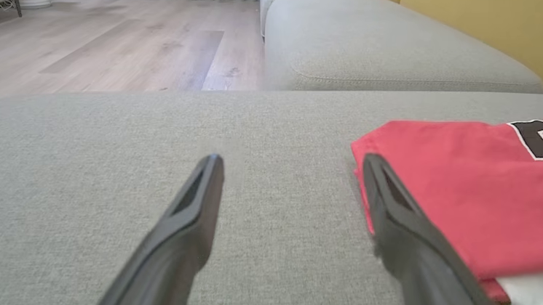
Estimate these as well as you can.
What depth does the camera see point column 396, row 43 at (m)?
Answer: 0.733
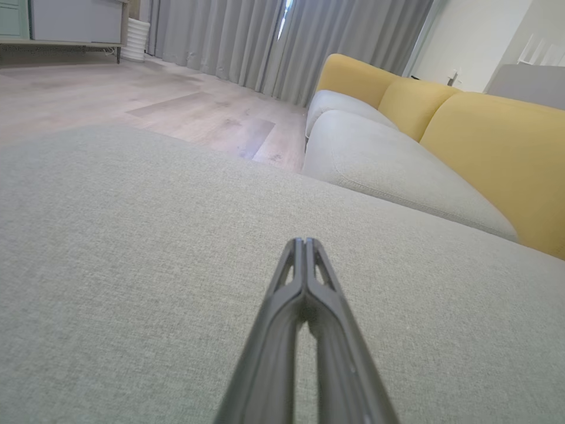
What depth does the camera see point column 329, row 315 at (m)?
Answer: 0.070
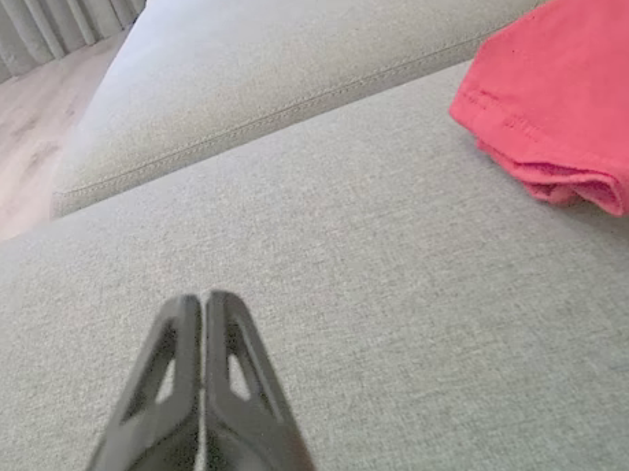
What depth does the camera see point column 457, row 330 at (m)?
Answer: 0.244
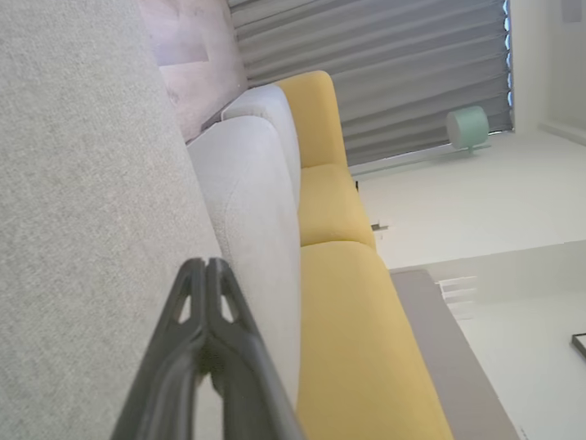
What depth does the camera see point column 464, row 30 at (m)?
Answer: 3.417
